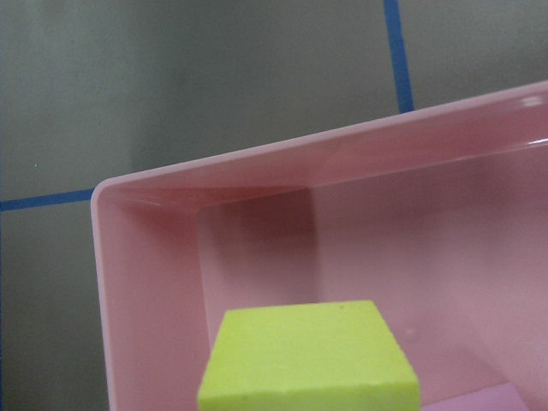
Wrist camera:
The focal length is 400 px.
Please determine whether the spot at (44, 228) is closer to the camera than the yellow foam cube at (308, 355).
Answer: No.
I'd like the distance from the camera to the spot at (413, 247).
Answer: 259 mm.
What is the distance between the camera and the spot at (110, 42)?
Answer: 357 mm.
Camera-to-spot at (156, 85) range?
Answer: 338 mm.
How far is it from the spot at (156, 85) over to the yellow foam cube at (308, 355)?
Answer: 296 mm.
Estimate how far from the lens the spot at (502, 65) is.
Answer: 251 mm.
